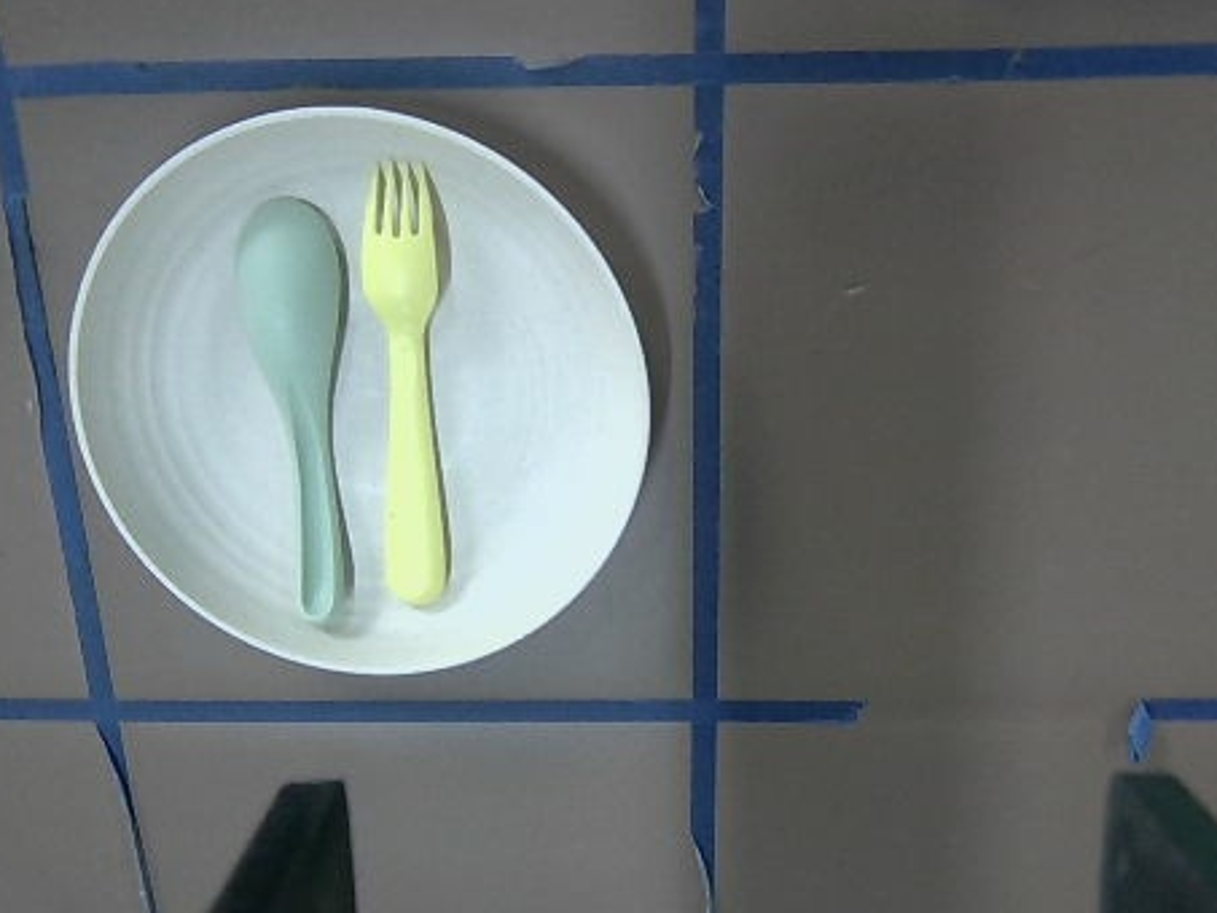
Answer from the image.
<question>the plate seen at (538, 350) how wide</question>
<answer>That'd be about 19.6 cm.</answer>
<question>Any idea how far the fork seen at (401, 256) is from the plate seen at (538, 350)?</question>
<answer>I get 5.8 cm.</answer>
